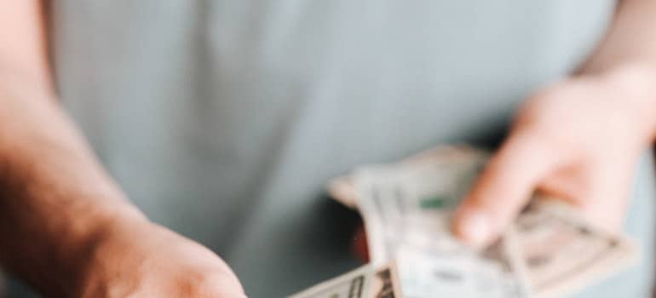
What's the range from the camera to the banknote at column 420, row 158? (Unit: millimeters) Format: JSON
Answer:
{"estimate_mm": 634}
